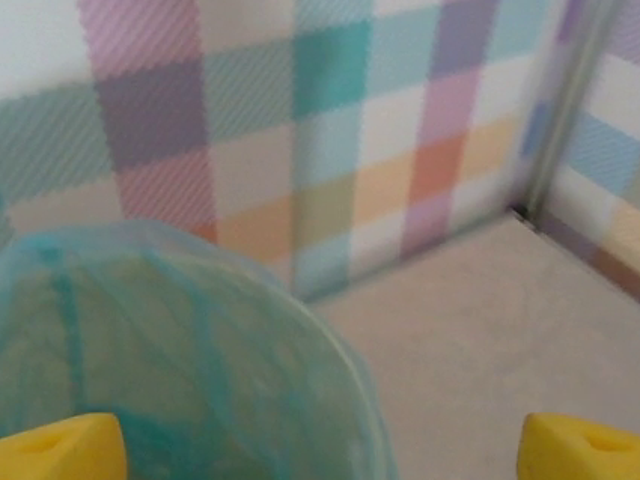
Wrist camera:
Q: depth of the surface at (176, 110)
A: Judging by eye, the surface at (176, 110) is 49.4 centimetres from the camera.
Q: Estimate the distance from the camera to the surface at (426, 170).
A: Judging by eye, the surface at (426, 170) is 74.8 centimetres from the camera.
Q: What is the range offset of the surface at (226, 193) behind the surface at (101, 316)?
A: The depth gap between the surface at (101, 316) and the farther surface at (226, 193) is 20.5 centimetres.
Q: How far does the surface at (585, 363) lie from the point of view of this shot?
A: The distance from the camera to the surface at (585, 363) comes out to 68.9 centimetres.
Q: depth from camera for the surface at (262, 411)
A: Seen from the camera, the surface at (262, 411) lies at a depth of 38.3 centimetres.
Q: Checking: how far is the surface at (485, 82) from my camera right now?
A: The surface at (485, 82) sits 70.7 centimetres from the camera.
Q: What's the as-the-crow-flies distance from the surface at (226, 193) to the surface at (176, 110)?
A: The surface at (226, 193) and the surface at (176, 110) are 11.1 centimetres apart.
